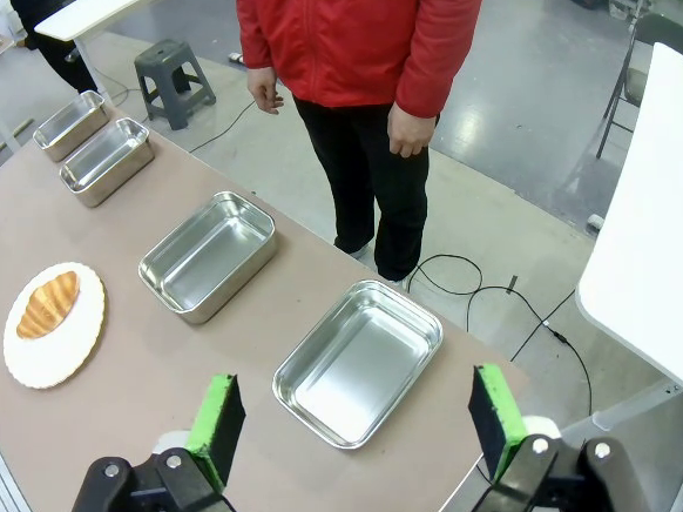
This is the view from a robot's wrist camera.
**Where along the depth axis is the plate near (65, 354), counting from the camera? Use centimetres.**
53.1 centimetres.

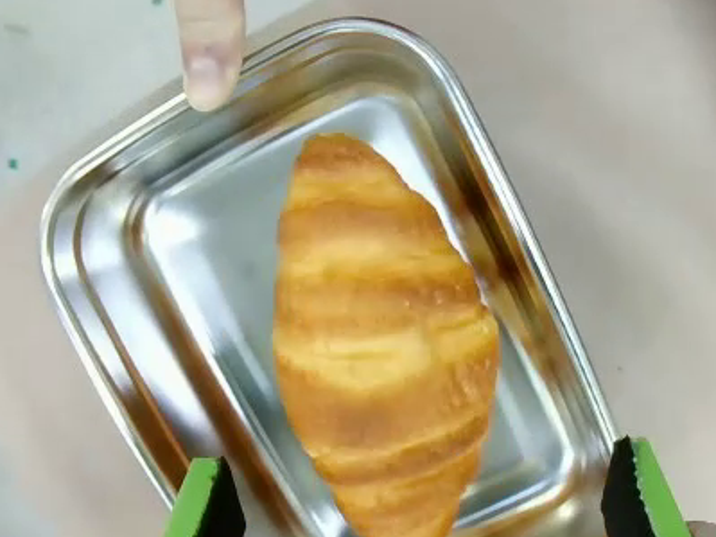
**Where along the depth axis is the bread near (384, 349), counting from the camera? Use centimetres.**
17.8 centimetres.

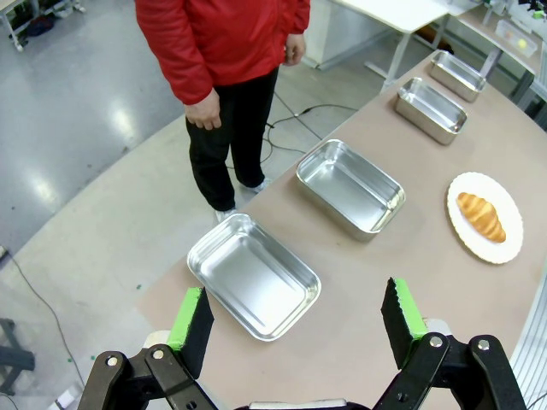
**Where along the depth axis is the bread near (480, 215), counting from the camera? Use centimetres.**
53.2 centimetres.

